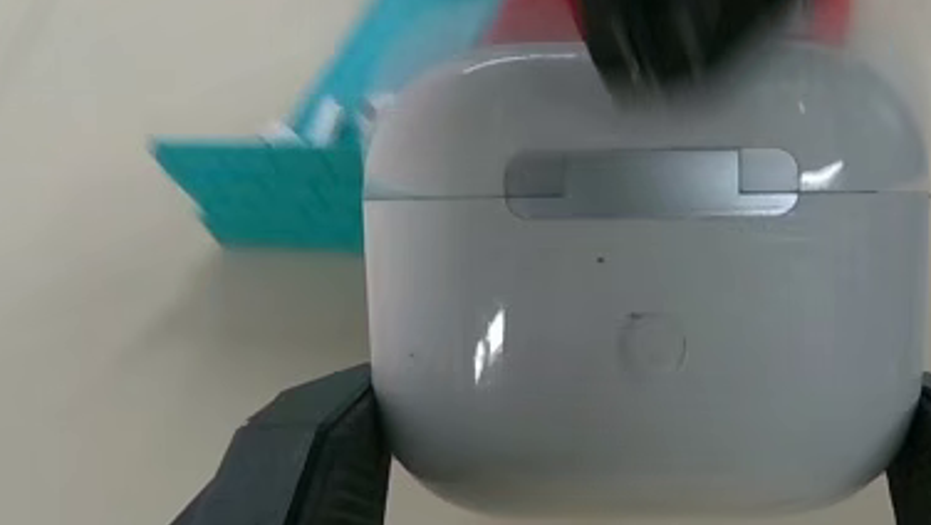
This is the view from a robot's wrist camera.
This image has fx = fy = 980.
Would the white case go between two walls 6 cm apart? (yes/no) Yes.
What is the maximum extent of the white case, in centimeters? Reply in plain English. Best guess, 5.2 cm.
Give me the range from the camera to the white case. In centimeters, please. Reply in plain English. Roughly 8.6 cm from the viewpoint.
